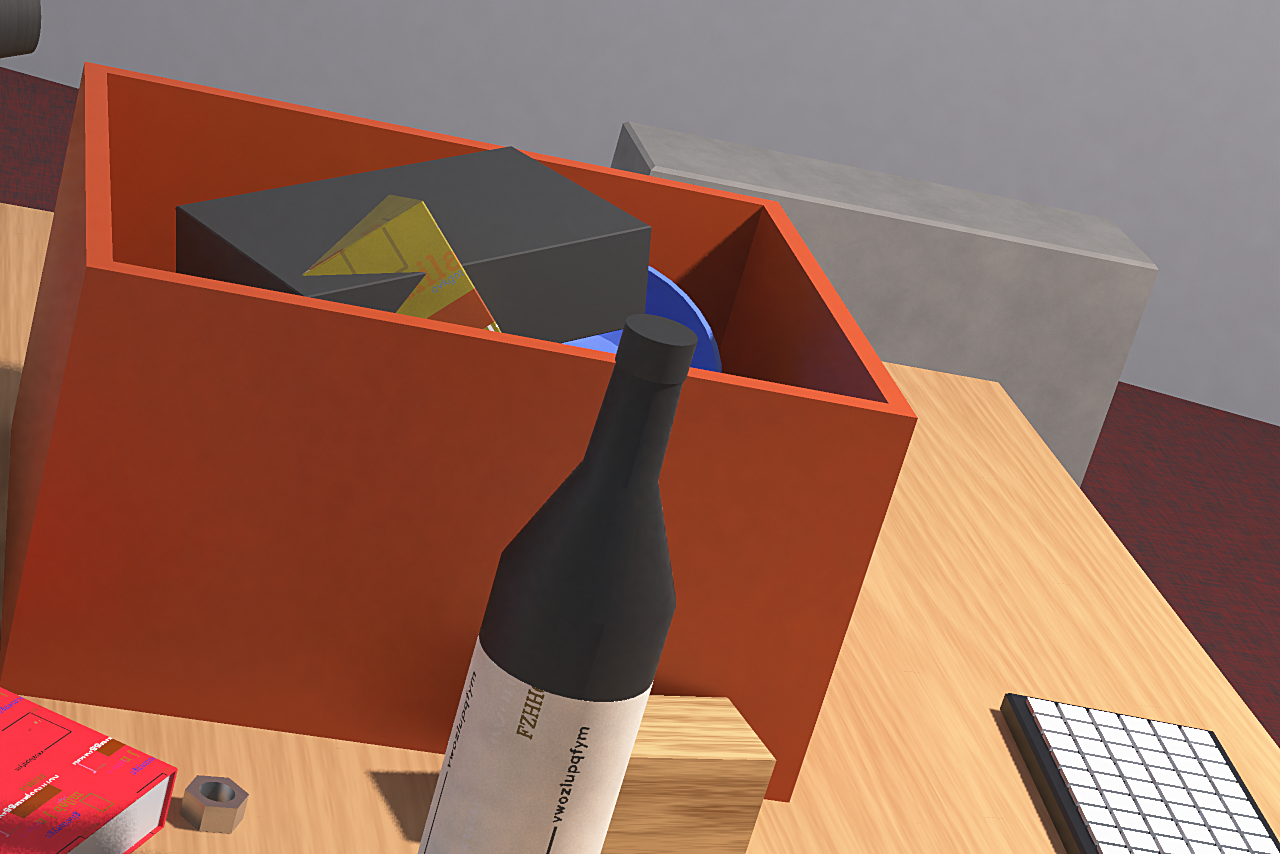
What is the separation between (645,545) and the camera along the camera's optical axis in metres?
1.129

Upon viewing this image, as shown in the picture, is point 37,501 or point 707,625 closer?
point 37,501

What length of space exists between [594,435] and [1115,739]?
539 mm

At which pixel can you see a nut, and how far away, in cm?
(214, 804), 124.7 cm

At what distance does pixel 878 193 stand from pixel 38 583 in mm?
1514

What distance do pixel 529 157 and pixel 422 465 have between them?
25.8 cm

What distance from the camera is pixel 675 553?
1.347 m

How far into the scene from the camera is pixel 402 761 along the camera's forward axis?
4.442 ft

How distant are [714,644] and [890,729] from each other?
0.194 metres

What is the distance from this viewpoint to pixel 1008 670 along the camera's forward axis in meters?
1.639

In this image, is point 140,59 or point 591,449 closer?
point 591,449

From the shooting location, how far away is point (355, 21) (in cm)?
459.6

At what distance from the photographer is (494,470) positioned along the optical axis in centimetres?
131.0

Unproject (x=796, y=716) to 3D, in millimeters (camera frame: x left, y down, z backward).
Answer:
(-79, 146, -1399)

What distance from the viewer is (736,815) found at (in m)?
1.346

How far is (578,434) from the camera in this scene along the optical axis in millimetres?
1310

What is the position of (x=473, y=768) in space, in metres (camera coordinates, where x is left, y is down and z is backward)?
(0.069, 0.142, -1.159)

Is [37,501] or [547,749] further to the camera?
[37,501]
